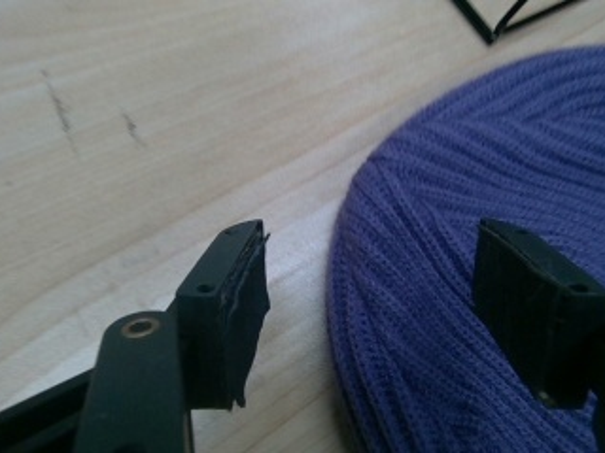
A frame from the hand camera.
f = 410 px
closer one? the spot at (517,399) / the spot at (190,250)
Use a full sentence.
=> The nearer to the camera, of the spot at (517,399) and the spot at (190,250), is the spot at (517,399).
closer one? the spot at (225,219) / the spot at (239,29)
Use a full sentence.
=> The nearer to the camera, of the spot at (225,219) and the spot at (239,29), is the spot at (225,219).
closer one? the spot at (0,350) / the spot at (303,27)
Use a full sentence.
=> The nearer to the camera, of the spot at (0,350) and the spot at (303,27), is the spot at (0,350).
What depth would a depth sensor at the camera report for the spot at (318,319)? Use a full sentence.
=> The distance between the lens and the spot at (318,319) is 13.8 cm.
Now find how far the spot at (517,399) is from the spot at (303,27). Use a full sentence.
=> The spot at (303,27) and the spot at (517,399) are 15.8 cm apart.
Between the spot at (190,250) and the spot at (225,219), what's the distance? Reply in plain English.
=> Straight-line distance, the spot at (190,250) to the spot at (225,219): 1.6 cm.
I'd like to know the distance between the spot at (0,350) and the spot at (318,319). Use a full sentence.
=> The distance separating the spot at (0,350) and the spot at (318,319) is roughly 10.0 cm.
